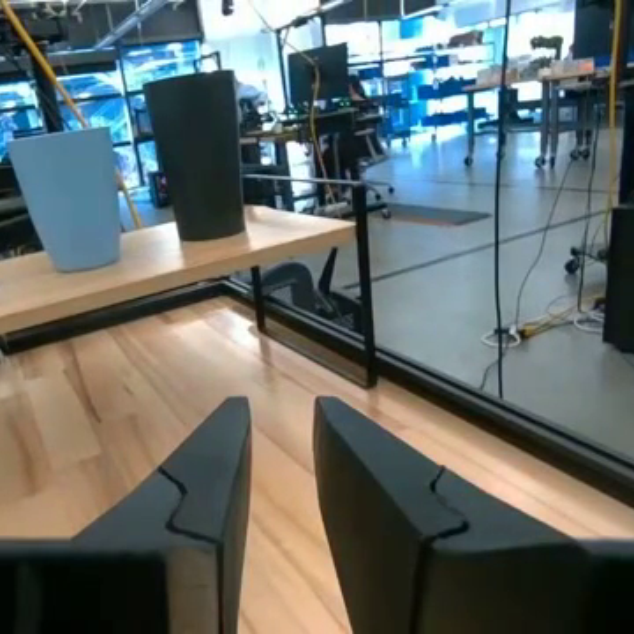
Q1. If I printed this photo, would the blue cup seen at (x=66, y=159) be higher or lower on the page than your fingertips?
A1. higher

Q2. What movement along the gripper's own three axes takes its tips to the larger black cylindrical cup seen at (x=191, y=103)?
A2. 47 millimeters left, 58 millimeters up, 384 millimeters forward

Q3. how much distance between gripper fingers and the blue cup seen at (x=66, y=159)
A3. 356 millimeters

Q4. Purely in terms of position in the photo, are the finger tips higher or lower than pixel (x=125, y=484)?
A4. higher

